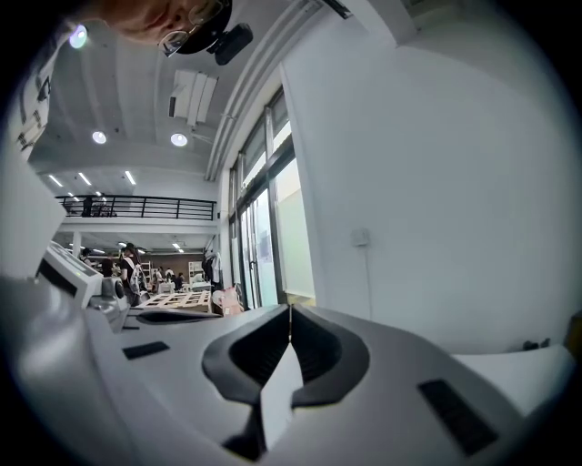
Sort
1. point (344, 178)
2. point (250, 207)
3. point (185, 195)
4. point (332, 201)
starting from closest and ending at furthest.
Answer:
point (344, 178) → point (332, 201) → point (250, 207) → point (185, 195)

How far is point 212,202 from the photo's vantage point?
4653 mm

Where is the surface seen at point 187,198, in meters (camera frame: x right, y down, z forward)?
(-3.723, -1.265, 4.147)

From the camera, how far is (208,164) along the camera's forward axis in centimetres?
401.1

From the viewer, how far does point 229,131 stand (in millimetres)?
3061

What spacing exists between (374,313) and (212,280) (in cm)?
374.6

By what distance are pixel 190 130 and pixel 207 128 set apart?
54.7 cm

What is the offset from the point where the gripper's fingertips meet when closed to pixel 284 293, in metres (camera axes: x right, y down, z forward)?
(-0.095, 0.729, 1.617)

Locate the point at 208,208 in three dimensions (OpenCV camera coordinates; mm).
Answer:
(-3053, -930, 4551)

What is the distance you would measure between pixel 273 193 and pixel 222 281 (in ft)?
9.54

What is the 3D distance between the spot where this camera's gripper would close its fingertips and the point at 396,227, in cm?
63.8

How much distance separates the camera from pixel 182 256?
19.573 feet

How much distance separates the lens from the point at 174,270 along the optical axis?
18.245 ft

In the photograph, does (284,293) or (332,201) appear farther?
(284,293)

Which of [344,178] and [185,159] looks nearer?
[344,178]

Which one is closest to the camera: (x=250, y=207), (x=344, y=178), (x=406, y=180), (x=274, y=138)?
(x=406, y=180)

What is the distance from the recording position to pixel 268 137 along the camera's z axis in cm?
217.1

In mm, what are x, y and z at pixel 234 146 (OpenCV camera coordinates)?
(-1660, -2509, 3393)

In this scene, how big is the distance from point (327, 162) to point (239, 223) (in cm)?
272.8

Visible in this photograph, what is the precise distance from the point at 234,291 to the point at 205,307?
2205 mm

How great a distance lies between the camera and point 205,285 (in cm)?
257.6

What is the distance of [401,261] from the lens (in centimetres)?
50.1

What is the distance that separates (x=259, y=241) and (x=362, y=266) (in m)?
1.90

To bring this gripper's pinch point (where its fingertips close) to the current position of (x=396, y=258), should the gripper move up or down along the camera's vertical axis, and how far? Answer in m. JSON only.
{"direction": "down", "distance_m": 0.057}

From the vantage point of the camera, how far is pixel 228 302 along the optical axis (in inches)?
102.05

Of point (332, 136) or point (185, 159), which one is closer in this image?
point (332, 136)

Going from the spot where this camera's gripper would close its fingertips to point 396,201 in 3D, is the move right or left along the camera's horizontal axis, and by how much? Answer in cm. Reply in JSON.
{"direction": "right", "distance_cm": 48.1}
